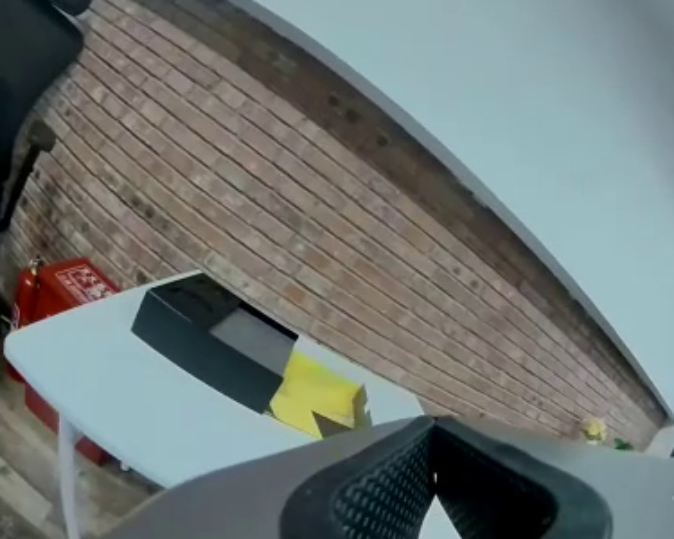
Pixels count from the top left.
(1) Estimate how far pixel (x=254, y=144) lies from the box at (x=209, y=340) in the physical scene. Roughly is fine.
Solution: 58 cm
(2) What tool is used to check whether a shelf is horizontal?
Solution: A spirit level
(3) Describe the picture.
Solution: A tilted wrist-camera view shows a dark gripper near a white table with a black box and a yellow object on it, in front of a brick wall with red fire equipment on the floor.
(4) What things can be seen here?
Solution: White table, black box, yellow object, red box, red fire extinguisher, brick wall, part of a black chair, gripper
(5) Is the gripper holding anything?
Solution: No, it looks empty
